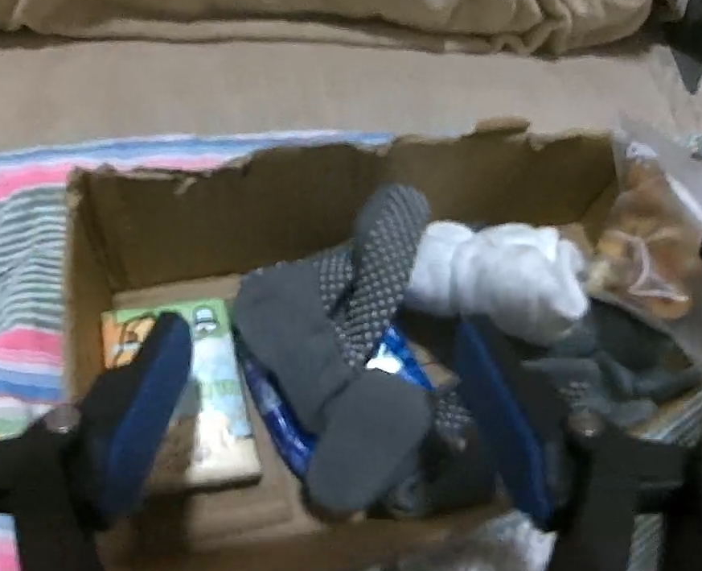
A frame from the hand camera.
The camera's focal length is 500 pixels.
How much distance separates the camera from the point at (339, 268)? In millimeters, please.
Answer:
177 mm
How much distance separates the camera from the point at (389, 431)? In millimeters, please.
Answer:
140 mm
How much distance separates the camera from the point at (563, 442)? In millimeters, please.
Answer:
81 mm
